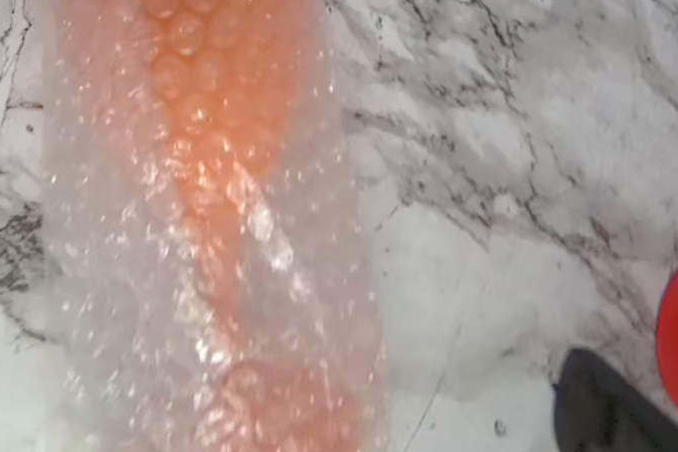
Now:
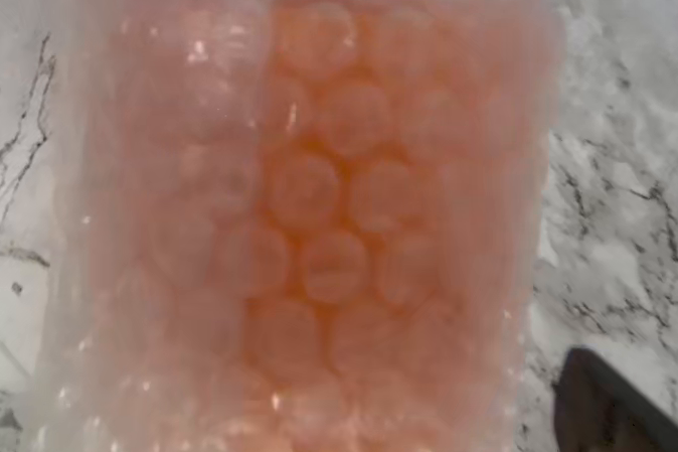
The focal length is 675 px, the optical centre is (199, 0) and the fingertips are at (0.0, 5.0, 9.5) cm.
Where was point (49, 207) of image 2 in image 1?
[41, 70]
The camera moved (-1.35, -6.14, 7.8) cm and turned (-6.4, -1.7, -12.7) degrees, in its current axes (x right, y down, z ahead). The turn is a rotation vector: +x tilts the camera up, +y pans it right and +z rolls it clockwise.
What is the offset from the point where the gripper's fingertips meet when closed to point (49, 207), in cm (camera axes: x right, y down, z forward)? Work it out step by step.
Match in image 1: (41, 70)
Lens distortion: small
With the camera's turn undone = (41, 70) rotated by (6.4, 1.7, 12.7) degrees = (59, -39)
Shift in y = -39 − 207 = -246 px
Pixels from centre = -39 − 0 = -39 px
Depth = (focal length × move down − pixels from centre × move ahead) ÷ shift = (675 × (-6.14) − (-39) × 7.8) ÷ (-246) = (-4144.5 − (-304.2)) ÷ (-246) = -3840.3 ÷ (-246) = 15.6 cm
Right of the camera ≈ -3.5 cm
Down from the camera ≈ 4.5 cm
From the fingertips = (right, down, depth) − fingertips = (-3.5, 4.5, 15.6) − (0.0, 5.0, 9.5) = (-3.5, -0.5, 6.1) cm
Between the fingers? no
